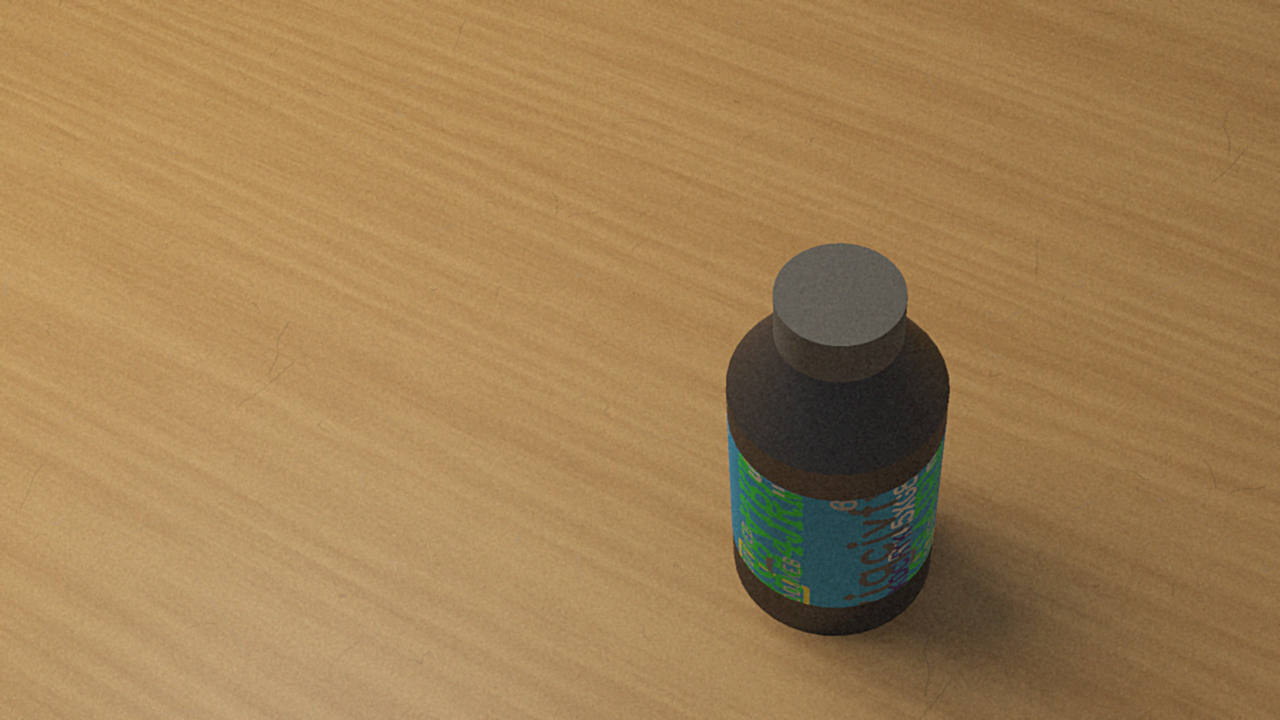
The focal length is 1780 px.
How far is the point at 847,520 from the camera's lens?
0.42 meters

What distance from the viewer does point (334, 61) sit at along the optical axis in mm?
615

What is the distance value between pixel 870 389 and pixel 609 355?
14.1 cm

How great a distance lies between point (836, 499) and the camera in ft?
1.36

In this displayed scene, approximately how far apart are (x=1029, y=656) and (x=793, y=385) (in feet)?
0.36

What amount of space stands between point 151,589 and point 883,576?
20.0 centimetres

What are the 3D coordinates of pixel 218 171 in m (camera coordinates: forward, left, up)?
(0.586, 0.139, 0.062)

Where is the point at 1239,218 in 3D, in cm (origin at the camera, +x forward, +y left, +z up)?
(54.4, -18.3, 4.3)

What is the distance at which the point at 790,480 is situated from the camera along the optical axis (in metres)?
0.41

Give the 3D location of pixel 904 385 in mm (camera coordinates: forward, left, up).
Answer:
(404, -60, -6)

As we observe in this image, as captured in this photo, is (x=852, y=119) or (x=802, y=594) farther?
(x=852, y=119)

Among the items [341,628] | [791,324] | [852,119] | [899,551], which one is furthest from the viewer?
[852,119]

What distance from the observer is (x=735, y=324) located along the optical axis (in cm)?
53.1

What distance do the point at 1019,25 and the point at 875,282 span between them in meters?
0.24

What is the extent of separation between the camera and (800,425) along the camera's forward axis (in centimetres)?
40.5

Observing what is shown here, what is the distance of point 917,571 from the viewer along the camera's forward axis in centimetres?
45.8

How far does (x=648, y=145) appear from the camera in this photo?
0.58m

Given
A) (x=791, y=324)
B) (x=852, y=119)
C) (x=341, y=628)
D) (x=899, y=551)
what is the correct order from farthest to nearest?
(x=852, y=119), (x=341, y=628), (x=899, y=551), (x=791, y=324)

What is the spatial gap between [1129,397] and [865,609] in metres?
0.11

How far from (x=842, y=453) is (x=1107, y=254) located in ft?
0.57

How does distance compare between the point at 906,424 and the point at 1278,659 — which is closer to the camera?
the point at 906,424

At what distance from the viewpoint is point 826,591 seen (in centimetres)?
44.7

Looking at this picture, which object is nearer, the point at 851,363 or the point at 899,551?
the point at 851,363
